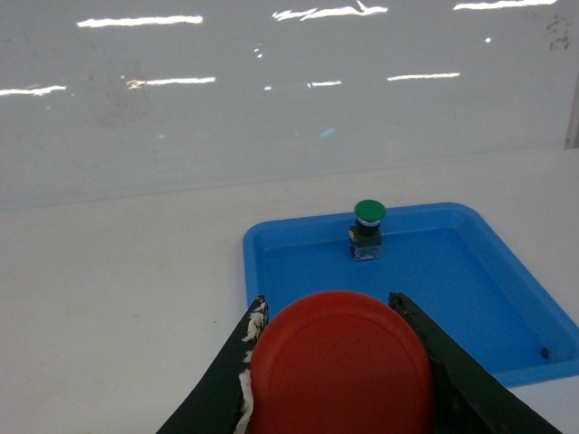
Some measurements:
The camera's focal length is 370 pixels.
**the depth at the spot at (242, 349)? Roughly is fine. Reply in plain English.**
It's about 76 millimeters away.

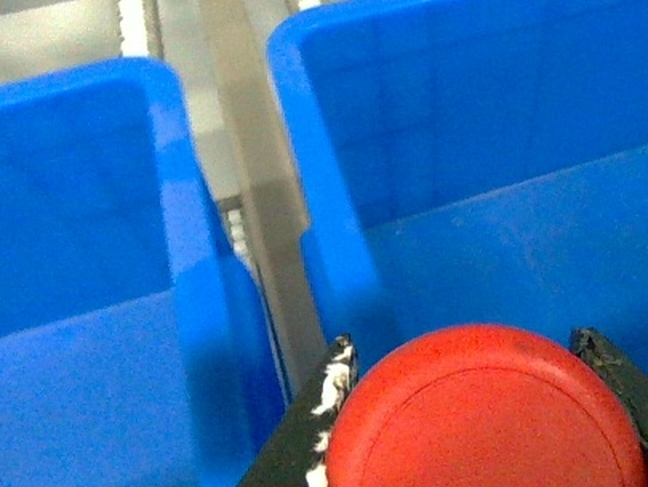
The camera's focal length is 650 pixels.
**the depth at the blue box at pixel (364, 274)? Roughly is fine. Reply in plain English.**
It's about 212 millimeters away.

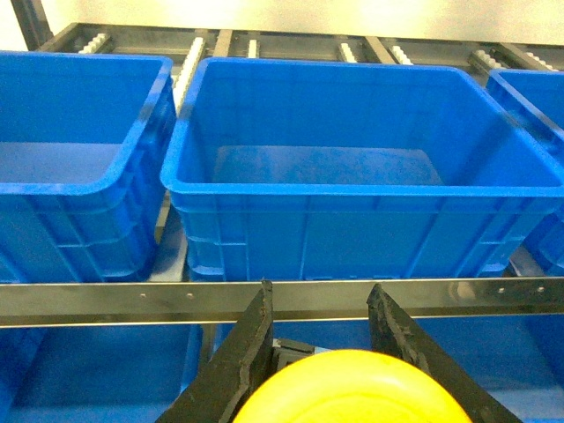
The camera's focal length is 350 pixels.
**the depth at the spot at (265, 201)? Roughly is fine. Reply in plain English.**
It's about 331 millimeters away.

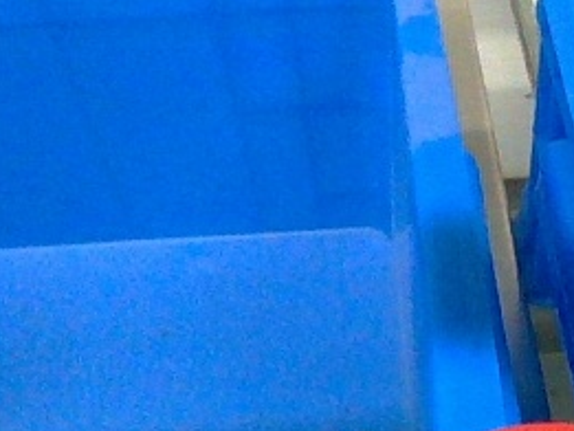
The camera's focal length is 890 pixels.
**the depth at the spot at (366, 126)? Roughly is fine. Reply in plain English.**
It's about 387 millimeters away.

